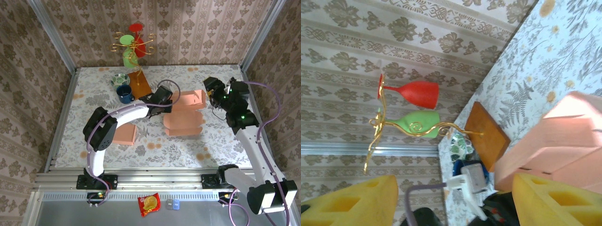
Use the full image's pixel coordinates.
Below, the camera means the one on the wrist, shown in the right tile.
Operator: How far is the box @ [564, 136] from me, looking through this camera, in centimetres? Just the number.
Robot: 18.4
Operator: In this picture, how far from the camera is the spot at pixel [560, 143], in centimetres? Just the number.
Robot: 18.2
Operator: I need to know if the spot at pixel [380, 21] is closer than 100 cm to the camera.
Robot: Yep.
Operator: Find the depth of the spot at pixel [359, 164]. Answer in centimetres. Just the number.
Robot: 85.6
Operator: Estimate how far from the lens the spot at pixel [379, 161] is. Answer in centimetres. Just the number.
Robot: 90.1
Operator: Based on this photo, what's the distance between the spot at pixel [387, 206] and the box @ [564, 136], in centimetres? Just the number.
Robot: 17.6
